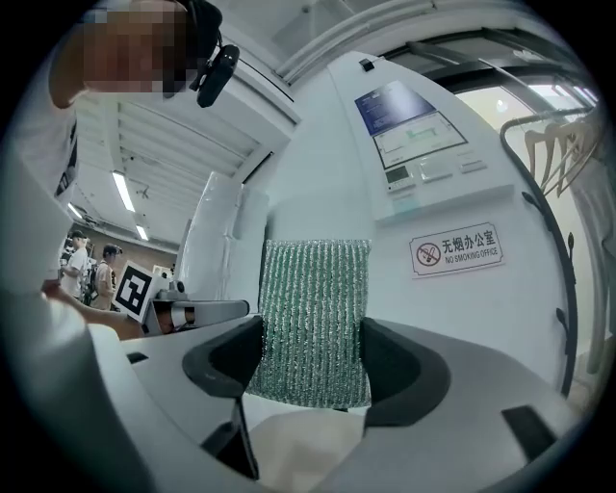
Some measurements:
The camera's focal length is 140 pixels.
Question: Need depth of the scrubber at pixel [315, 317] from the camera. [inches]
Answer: 3.4 inches

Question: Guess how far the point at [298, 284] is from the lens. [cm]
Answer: 9.7 centimetres

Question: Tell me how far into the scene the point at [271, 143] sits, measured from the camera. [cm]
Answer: 111.9 centimetres

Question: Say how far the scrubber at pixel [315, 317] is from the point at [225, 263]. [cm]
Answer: 61.2 centimetres

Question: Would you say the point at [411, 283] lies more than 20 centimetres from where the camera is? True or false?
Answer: true

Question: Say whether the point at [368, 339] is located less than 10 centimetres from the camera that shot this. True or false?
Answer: true

